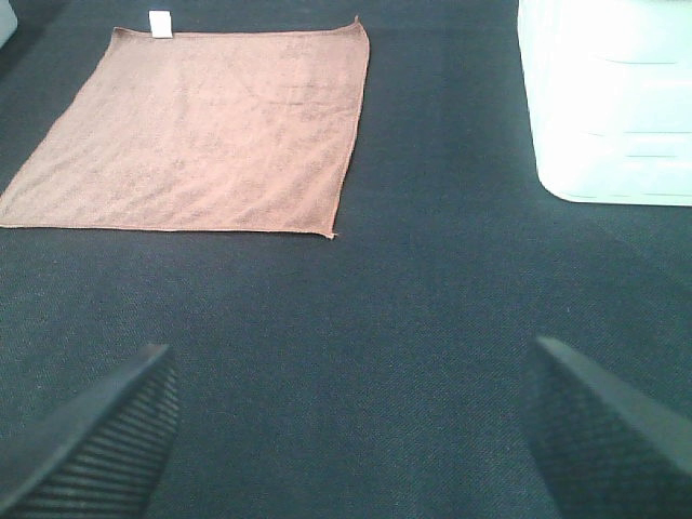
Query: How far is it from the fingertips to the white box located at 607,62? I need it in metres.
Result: 0.349 m.
